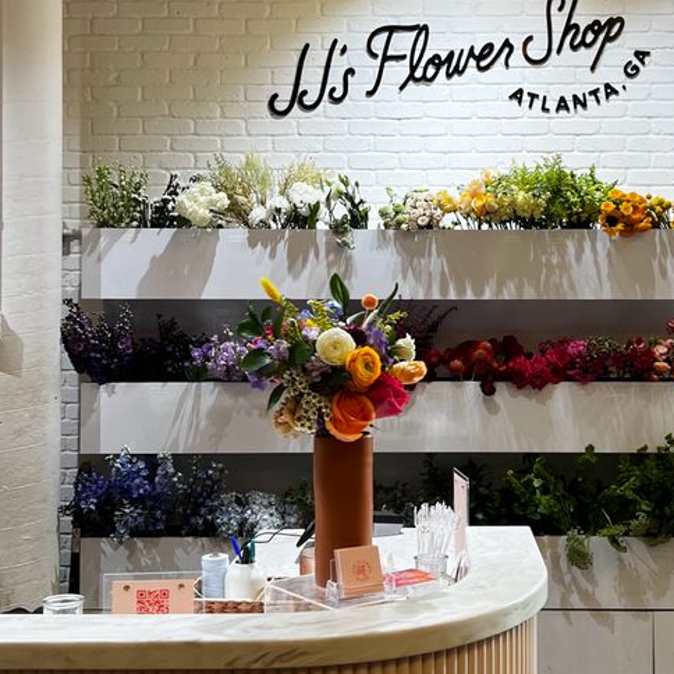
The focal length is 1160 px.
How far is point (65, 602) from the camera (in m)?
2.725
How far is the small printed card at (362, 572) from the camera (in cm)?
278.5
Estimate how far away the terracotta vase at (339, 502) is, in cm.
291.0
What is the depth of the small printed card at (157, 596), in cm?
280.3
